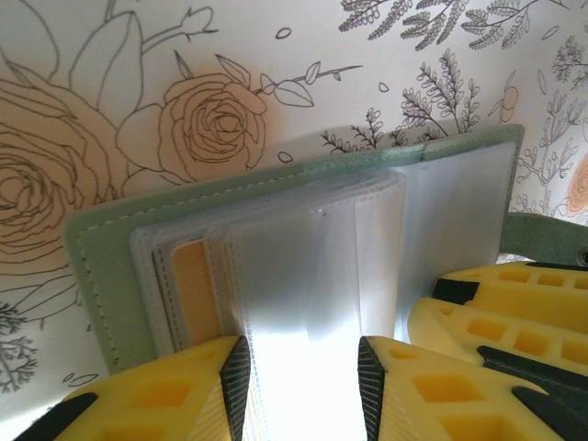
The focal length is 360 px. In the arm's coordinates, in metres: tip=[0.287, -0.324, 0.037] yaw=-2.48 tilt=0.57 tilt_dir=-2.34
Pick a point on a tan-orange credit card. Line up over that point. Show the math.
Tan-orange credit card: at (195, 295)
Going straight down, the gripper lands at: (289, 336)
Offset right in the picture ≈ -0.022 m
Offset up in the picture ≈ 0.019 m
Picture right, in the arm's axes = (cos(yaw), sin(yaw)) = (cos(-2.48), sin(-2.48)) = (-0.789, -0.614)
Picture up, in the arm's axes = (-sin(yaw), cos(yaw)) = (0.614, -0.789)
Move = offset right × picture right + offset up × picture up = -0.022 × (-0.789, -0.614) + 0.019 × (0.614, -0.789) = (0.029, -0.001) m
New position = tip + move = (0.287, -0.324) + (0.029, -0.001) = (0.316, -0.325) m
Distance to move = √(0.029² + (-0.001)²) = 0.029 m
Lined up already (within 0.02 m)? 0.029 ≥ 0.02, so no
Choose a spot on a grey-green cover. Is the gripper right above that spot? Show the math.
Grey-green cover: at (101, 266)
Going straight down, the gripper lands at: (289, 336)
Offset right in the picture ≈ -0.040 m
Offset up in the picture ≈ 0.029 m
Picture right, in the arm's axes = (cos(yaw), sin(yaw)) = (cos(-2.48), sin(-2.48)) = (-0.789, -0.614)
Picture up, in the arm's axes = (-sin(yaw), cos(yaw)) = (0.614, -0.789)
Move = offset right × picture right + offset up × picture up = -0.040 × (-0.789, -0.614) + 0.029 × (0.614, -0.789) = (0.049, 0.002) m
New position = tip + move = (0.287, -0.324) + (0.049, 0.002) = (0.336, -0.322) m
Distance to move = √(0.049² + 0.002²) = 0.049 m
Lined up (within 0.02 m)? 0.049 ≥ 0.02, so no
